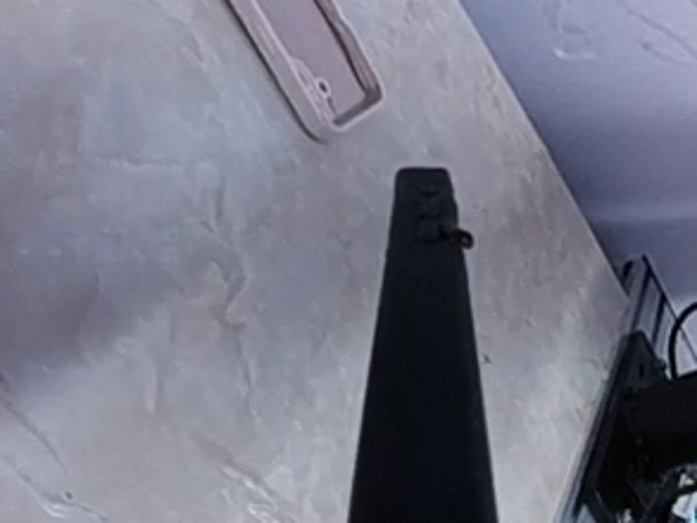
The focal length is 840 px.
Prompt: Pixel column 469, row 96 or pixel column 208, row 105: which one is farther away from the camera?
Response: Pixel column 469, row 96

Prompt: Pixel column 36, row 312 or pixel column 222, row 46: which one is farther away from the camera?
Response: Pixel column 222, row 46

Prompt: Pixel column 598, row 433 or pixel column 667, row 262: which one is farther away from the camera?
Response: Pixel column 667, row 262

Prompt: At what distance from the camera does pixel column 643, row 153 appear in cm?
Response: 69.0 centimeters

